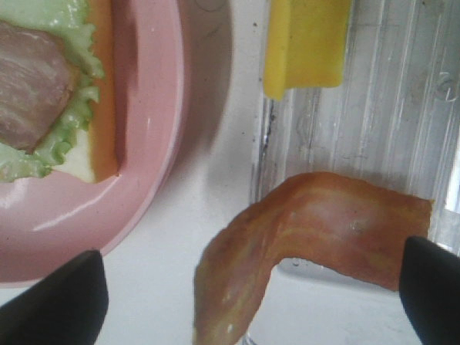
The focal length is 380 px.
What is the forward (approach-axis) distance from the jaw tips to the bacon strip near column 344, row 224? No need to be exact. Roughly 0.03 metres ahead of the tips.
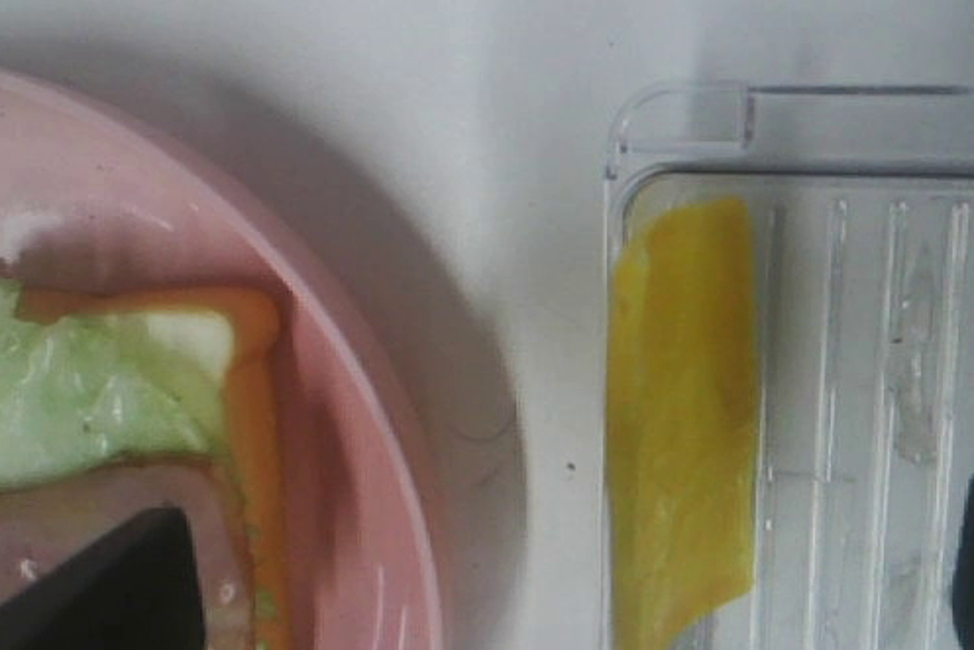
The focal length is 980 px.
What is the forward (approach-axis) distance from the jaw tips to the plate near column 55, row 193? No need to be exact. Roughly 0.10 metres ahead of the tips.
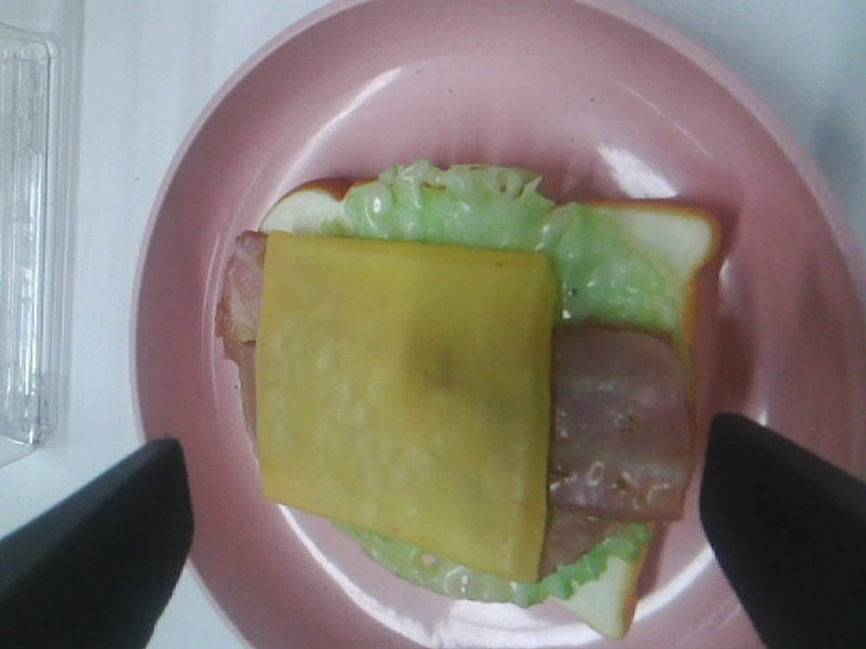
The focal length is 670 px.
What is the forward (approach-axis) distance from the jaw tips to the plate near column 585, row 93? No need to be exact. Roughly 0.08 metres ahead of the tips.
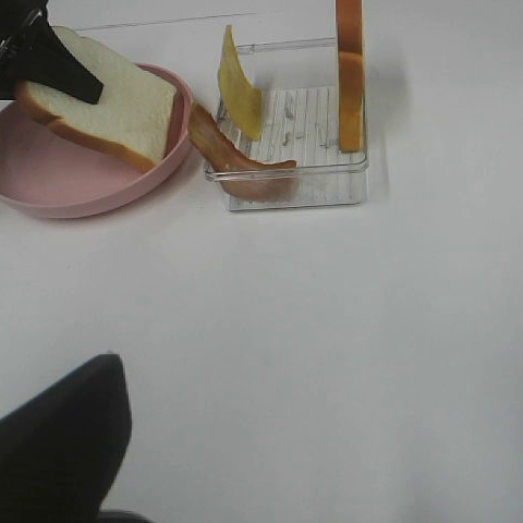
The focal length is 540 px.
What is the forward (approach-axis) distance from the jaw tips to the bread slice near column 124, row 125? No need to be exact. Roughly 0.40 metres ahead of the tips.
